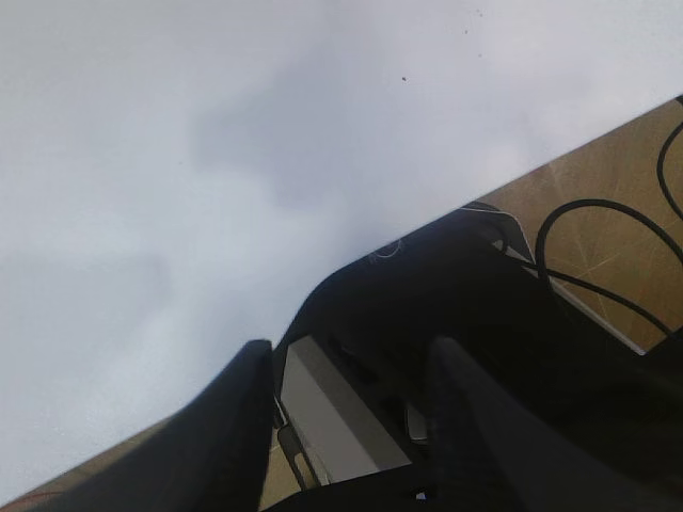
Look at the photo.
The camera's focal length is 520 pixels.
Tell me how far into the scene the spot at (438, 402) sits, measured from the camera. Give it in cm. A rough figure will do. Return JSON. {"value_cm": 11}
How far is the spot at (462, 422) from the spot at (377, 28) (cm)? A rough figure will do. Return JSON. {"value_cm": 21}
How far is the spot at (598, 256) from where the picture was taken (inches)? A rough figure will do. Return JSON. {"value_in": 41}
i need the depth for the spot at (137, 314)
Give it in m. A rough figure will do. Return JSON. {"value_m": 0.22}
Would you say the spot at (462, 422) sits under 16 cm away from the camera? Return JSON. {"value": true}
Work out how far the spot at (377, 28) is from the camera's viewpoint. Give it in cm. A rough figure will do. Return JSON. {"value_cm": 25}
